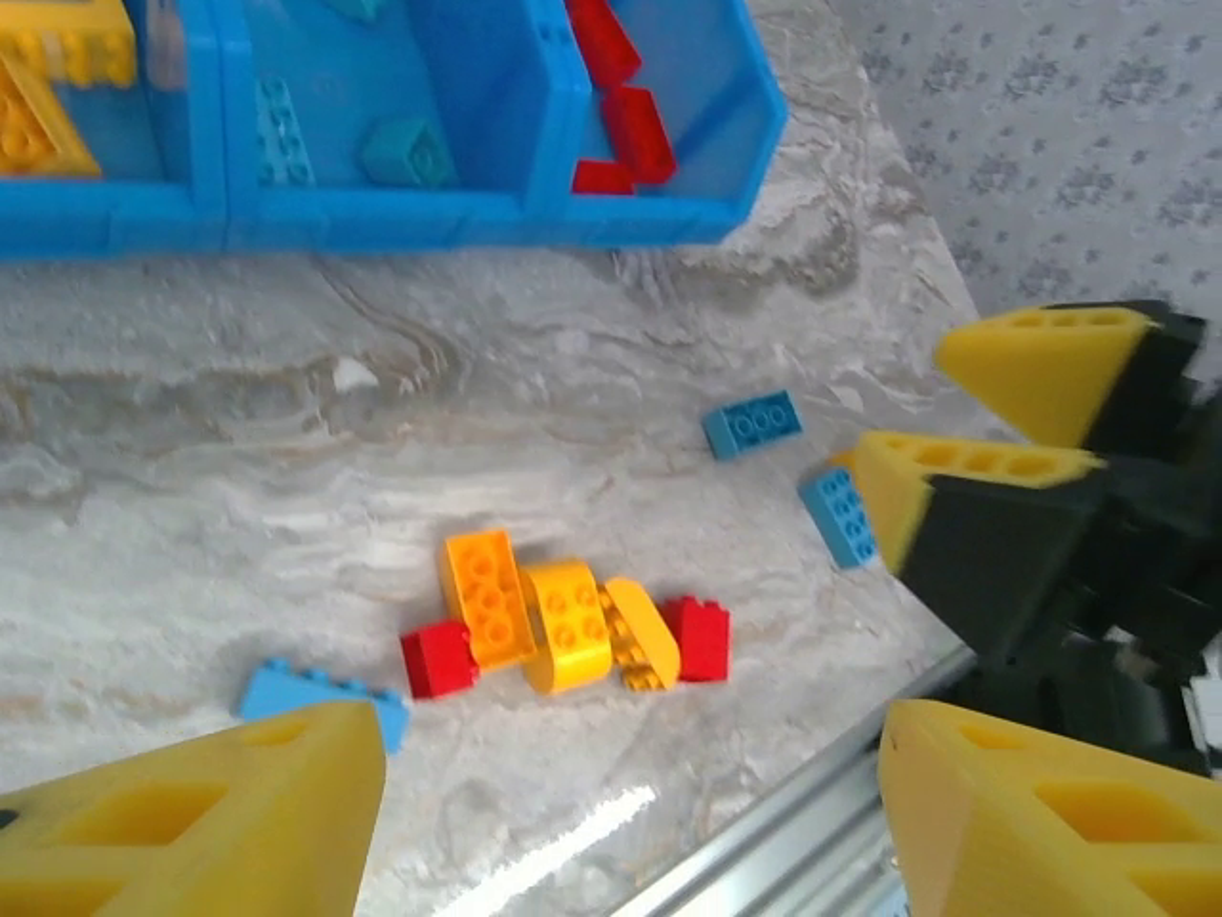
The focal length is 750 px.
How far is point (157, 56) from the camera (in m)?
0.322
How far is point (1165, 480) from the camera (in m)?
0.171
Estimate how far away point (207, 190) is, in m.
0.300
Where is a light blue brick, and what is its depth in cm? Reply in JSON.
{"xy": [829, 495], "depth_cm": 49.9}
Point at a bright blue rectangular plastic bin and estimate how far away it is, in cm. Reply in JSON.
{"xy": [461, 67], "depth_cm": 42.1}
